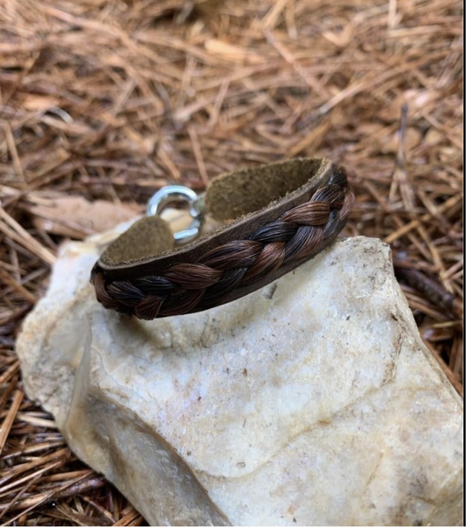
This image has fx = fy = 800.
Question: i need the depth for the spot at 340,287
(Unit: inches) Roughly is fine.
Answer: Approx. 7 inches

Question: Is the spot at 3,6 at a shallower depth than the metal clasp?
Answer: Nope

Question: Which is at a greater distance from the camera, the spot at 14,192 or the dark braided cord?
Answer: The spot at 14,192

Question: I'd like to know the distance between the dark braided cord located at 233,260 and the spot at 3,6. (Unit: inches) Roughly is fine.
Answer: Approx. 8 inches

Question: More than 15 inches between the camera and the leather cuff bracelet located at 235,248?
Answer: Nope

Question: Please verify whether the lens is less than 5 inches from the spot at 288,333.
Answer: Nope

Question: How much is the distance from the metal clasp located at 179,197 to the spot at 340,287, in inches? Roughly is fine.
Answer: Approx. 3 inches

